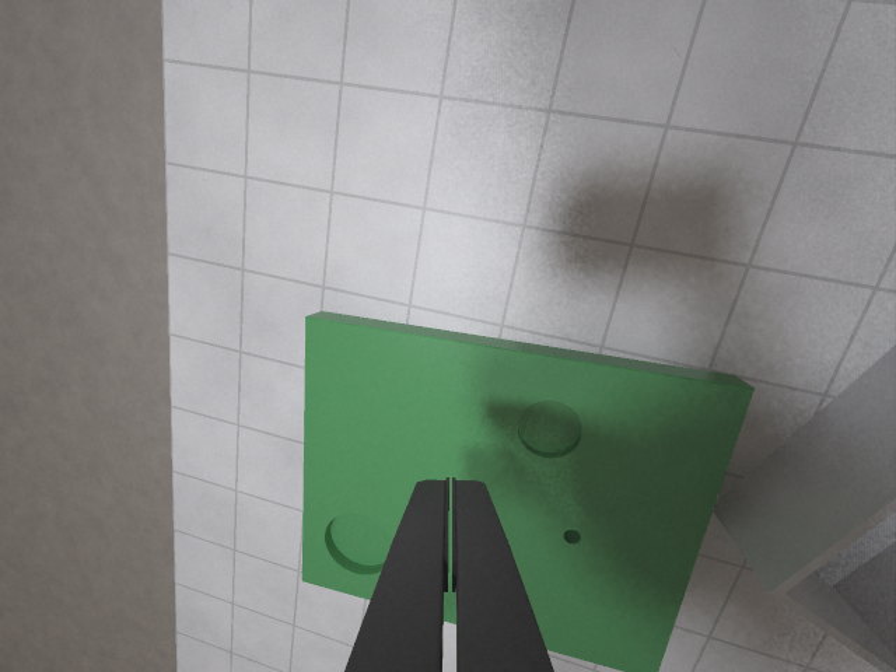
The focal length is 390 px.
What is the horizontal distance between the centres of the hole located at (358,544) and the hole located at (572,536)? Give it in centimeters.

9.5

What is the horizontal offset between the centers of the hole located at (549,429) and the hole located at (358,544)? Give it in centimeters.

10.4

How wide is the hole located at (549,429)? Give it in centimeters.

2.4

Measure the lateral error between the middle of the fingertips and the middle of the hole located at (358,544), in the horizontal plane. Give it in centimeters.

9.4

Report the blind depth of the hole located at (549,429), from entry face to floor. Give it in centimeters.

0.4

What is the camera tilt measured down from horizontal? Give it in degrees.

72

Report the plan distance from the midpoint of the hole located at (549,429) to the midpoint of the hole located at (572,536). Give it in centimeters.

4.7

